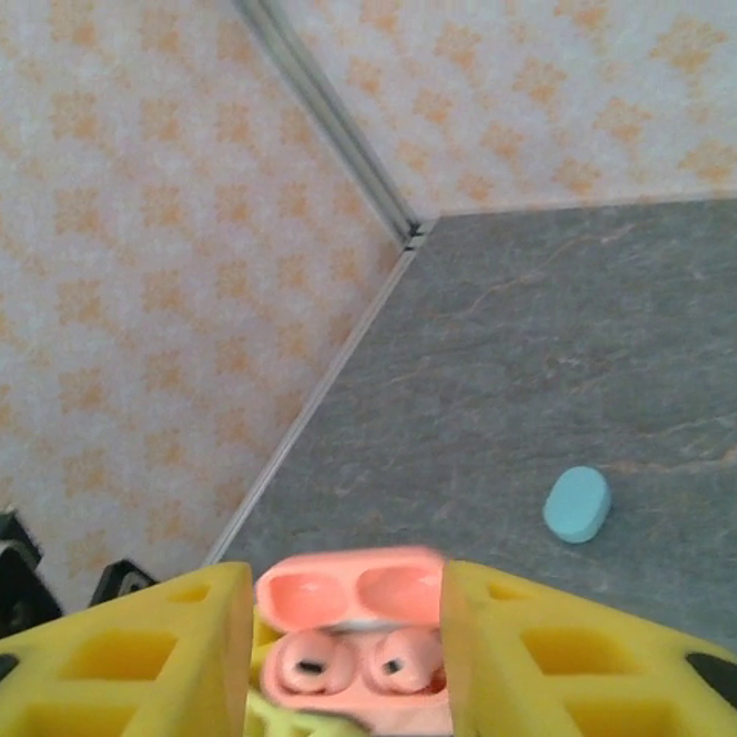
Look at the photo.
Would cropping away the left half of this picture keep the light blue pebble-shaped case seen at (578, 504) in view? Return JSON.
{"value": "yes"}
Reading the photo left to right like a line of English text, do you come to the light blue pebble-shaped case seen at (578, 504) after or before the photo's centre? Return JSON.
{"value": "after"}
